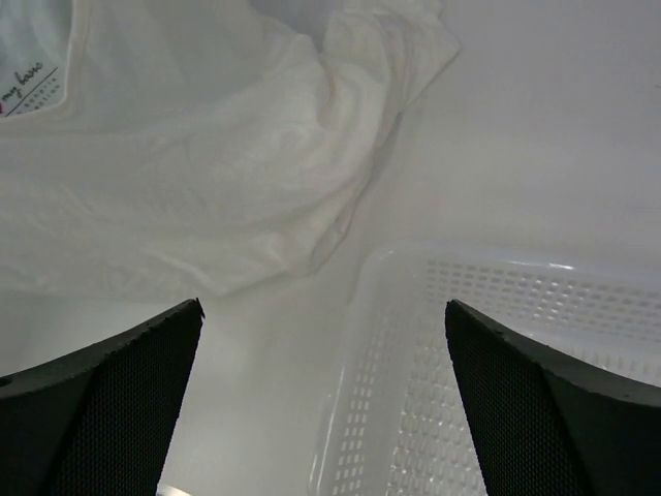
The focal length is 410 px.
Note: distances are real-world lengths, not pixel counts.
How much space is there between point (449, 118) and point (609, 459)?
46.1 centimetres

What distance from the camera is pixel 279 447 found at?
400 mm

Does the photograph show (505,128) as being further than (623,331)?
Yes

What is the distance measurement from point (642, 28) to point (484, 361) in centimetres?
53.7

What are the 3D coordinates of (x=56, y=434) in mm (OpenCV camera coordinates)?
(-48, 32, 70)

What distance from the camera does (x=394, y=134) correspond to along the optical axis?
0.484 m

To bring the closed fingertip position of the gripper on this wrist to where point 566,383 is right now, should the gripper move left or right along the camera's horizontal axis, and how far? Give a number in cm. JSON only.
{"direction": "right", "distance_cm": 4.9}

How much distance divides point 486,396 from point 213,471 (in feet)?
1.263

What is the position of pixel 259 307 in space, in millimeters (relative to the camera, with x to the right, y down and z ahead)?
(-79, 63, 454)

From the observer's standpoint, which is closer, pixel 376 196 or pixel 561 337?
pixel 561 337

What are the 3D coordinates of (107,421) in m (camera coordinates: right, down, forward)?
(-0.048, 0.037, 0.086)

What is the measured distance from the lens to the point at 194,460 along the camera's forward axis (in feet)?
1.365

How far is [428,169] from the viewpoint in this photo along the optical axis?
0.459 m

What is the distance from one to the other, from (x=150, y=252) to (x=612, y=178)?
50.9cm

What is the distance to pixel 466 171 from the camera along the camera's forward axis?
0.447 meters

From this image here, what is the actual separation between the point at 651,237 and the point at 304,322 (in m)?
0.350

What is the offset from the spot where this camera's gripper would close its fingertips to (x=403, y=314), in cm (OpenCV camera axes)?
(7.2, 3.9, 23.3)

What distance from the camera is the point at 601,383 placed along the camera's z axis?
7.7cm

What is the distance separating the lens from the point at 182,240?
1.532ft

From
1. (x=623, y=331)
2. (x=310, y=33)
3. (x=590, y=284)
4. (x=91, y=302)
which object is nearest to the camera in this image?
(x=590, y=284)

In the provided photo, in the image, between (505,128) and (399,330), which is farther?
(505,128)

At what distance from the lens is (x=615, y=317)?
0.322 meters

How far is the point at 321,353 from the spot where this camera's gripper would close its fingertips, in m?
0.285

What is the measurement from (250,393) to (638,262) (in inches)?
15.83

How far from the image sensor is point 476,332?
0.394 ft

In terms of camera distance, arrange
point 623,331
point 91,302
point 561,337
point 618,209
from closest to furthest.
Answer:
point 623,331 < point 561,337 < point 618,209 < point 91,302

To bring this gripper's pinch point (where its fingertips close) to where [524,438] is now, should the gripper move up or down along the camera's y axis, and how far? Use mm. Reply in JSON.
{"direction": "down", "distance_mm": 22}
